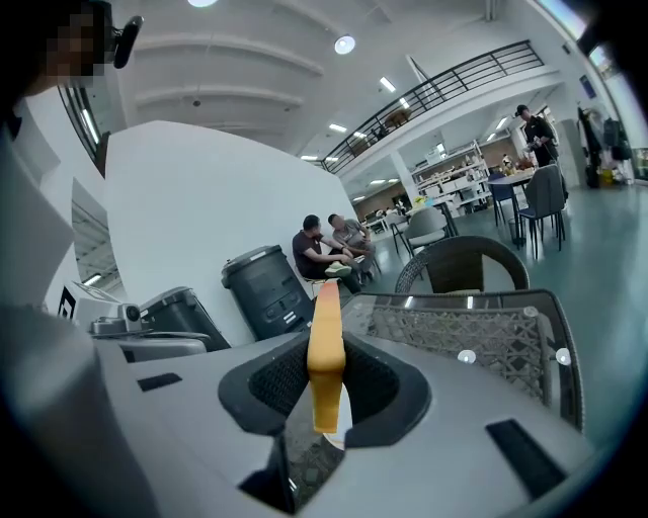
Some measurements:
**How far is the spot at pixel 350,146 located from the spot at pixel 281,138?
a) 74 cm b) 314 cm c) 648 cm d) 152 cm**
b

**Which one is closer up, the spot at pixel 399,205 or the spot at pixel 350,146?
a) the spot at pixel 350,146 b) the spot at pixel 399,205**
a

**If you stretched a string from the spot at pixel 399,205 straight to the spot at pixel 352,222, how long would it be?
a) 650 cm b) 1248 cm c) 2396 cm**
a

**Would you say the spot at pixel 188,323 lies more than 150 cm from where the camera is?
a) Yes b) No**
b

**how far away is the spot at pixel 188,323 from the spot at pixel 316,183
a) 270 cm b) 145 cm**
a

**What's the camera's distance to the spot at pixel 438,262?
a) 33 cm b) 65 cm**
b

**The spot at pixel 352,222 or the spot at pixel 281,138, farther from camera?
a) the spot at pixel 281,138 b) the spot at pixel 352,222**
a

